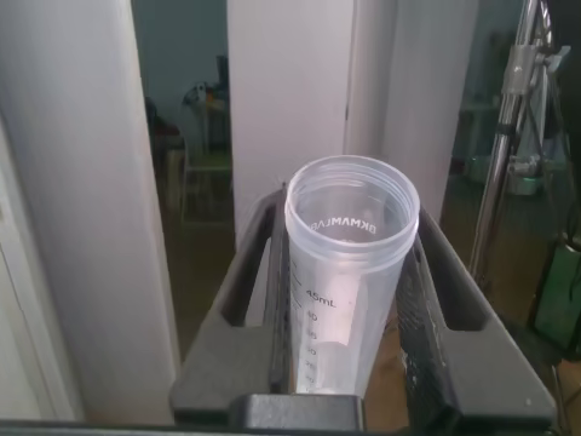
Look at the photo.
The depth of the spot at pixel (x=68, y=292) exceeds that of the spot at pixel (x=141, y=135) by 0.19 meters.
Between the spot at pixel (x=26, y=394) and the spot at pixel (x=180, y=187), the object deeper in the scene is the spot at pixel (x=180, y=187).
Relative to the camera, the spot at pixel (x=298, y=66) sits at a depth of 1.22 meters.
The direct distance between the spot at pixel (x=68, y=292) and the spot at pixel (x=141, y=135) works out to 0.49 meters.
